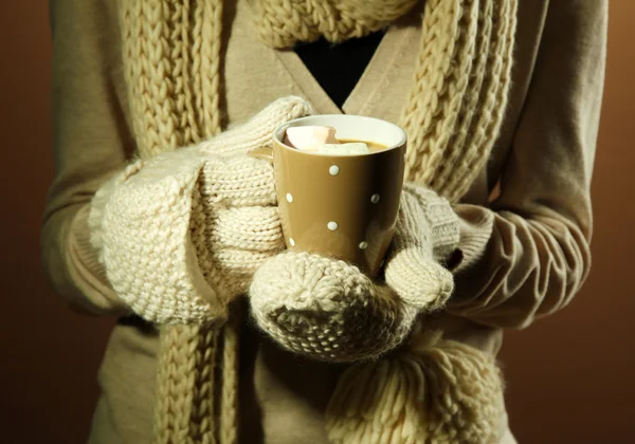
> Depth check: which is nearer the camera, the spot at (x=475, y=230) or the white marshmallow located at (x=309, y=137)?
The white marshmallow located at (x=309, y=137)
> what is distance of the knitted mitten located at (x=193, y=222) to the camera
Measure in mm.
About 725 mm
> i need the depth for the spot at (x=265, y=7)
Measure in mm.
About 833 mm
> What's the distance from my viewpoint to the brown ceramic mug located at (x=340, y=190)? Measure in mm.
About 664 mm
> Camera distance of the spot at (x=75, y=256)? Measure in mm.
About 891 mm
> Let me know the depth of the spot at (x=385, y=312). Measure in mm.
About 696 mm
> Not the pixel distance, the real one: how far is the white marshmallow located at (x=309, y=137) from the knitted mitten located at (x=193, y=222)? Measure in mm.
About 102 mm
